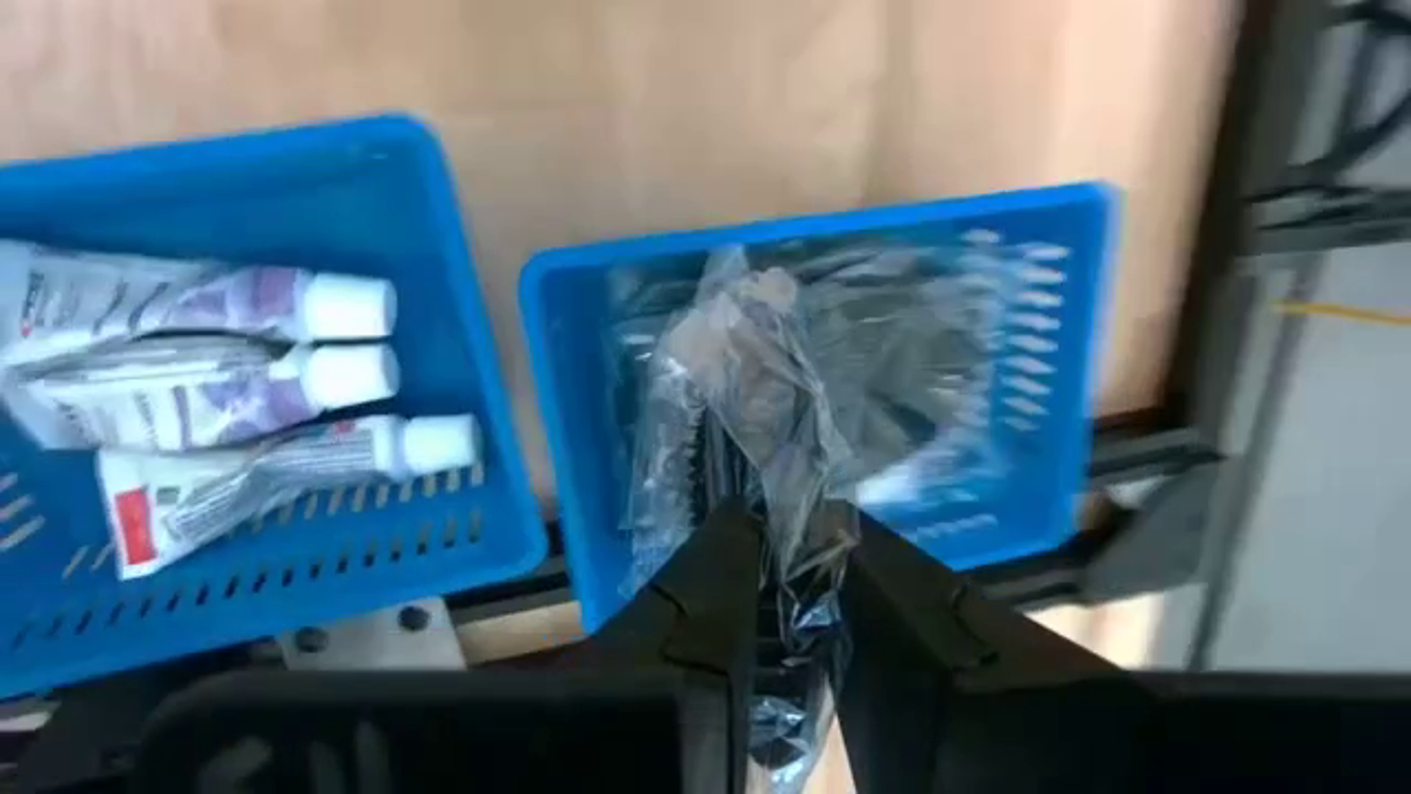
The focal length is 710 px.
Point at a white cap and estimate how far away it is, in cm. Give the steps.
Location: (349, 305)
Edges: (348, 276), (348, 338)
Size in pixels = 338 - 276 = 62 px
True size ≈ 1.7 cm
Depth = focal length × true size / size in pixels = 710 × 1.7 / 62 = 19.5 cm
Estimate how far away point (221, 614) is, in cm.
18.7
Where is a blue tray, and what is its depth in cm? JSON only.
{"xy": [325, 197], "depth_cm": 19.7}
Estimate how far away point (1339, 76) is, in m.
0.245
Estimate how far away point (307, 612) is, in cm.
18.5
